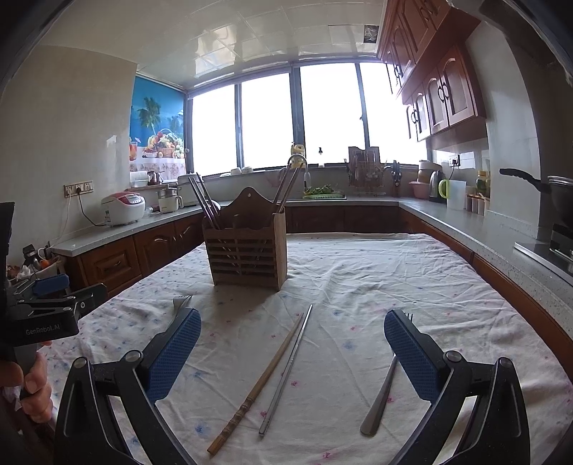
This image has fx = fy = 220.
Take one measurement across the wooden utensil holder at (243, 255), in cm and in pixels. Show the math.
Real size ≈ 15.4 cm
Opposite edges: (208, 257), (286, 250)
Apparent size = √((286 − 208)² + (257 − 250)²) = 78 px
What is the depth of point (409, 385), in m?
0.165
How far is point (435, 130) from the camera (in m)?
1.039
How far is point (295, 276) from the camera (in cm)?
44.8
